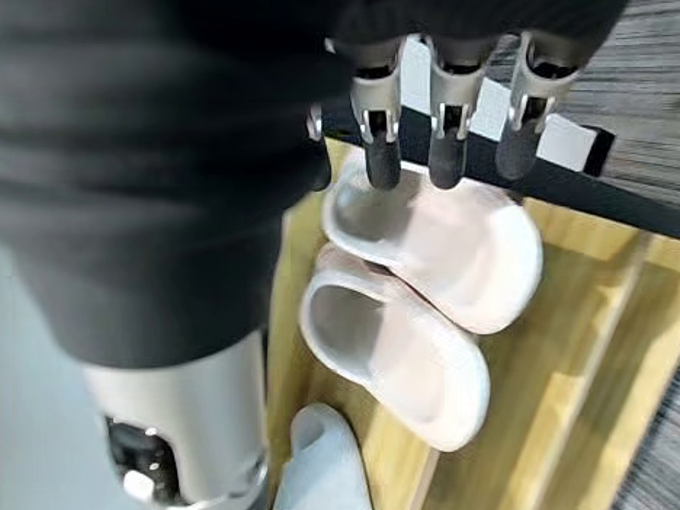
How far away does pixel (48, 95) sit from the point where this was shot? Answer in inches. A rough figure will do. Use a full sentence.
From the viewpoint of this photo, pixel (48, 95) is 2 in away.
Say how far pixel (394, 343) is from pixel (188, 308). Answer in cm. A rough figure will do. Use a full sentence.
Pixel (188, 308) lies at a distance from pixel (394, 343) of about 33 cm.
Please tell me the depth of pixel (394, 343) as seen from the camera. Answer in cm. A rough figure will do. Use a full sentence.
In camera coordinates, pixel (394, 343) has a depth of 37 cm.
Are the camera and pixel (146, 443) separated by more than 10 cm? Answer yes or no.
No
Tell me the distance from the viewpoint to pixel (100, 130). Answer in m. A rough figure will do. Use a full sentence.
The estimated depth of pixel (100, 130) from the camera is 0.05 m.
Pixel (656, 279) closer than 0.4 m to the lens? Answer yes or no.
No
